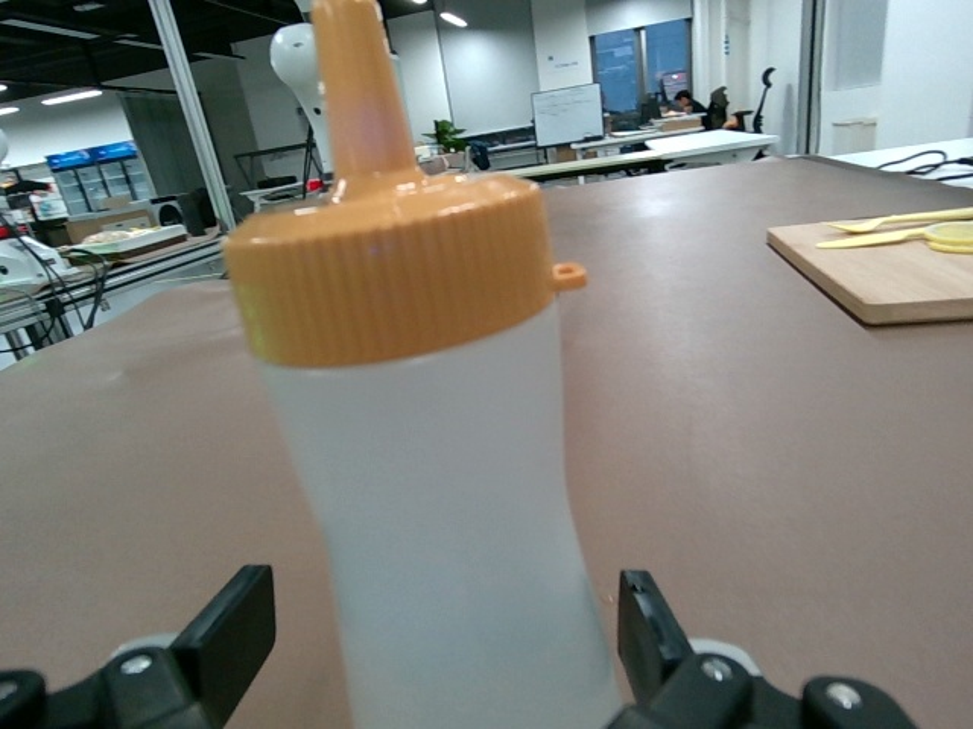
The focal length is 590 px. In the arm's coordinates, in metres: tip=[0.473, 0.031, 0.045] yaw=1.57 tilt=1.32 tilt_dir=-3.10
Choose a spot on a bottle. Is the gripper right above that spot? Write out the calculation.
Bottle: at (397, 302)
Going straight down, the gripper lands at: (481, 707)
Error right in the picture ~ 0.014 m, after correcting for the viewing angle (in raw pixels, the point is left of the landing spot)
Error up in the picture ~ -0.056 m, after correcting for the viewing angle (in raw pixels, the point is above the landing spot)
Picture right, in the arm's axes = (cos(yaw), sin(yaw)) = (cos(1.57), sin(1.57)) = (0.001, 1.000)
Picture up, in the arm's axes = (-sin(yaw), cos(yaw)) = (-1.000, 0.001)
Move = error right * picture right + error up * picture up = 0.014 * (0.001, 1.000) + (-0.056) * (-1.000, 0.001) = (0.056, 0.014) m
Target = tip + move = (0.473, 0.031) + (0.056, 0.014) = (0.529, 0.045) m
Distance to move = sqrt(0.056**2 + 0.014**2) = 0.058 m
Lined up (within 0.02 m)? 0.058 >= 0.02, so no
